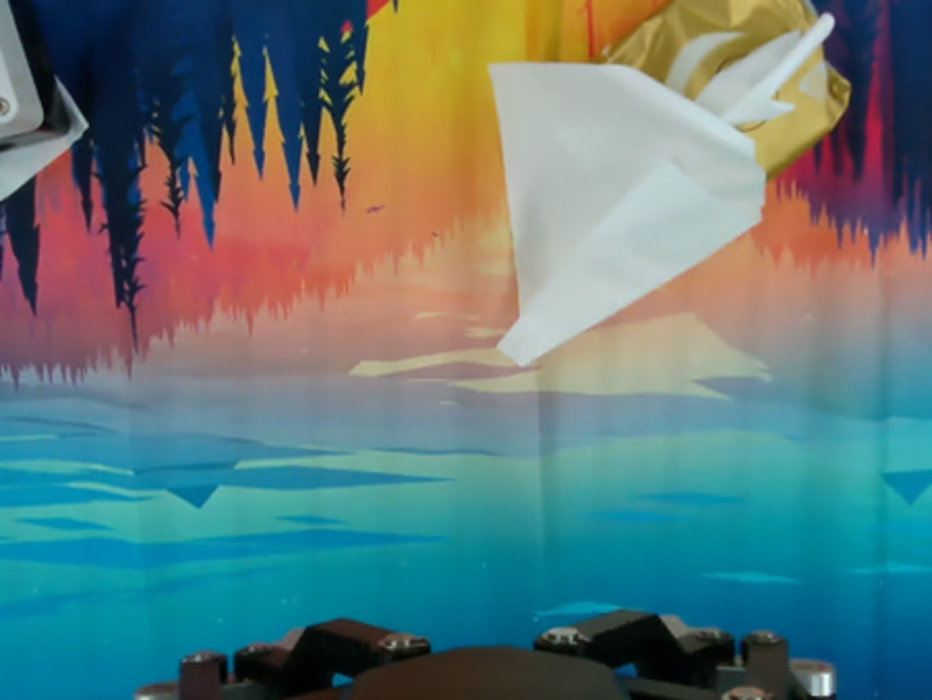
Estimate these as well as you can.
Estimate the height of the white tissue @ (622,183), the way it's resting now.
89 mm.
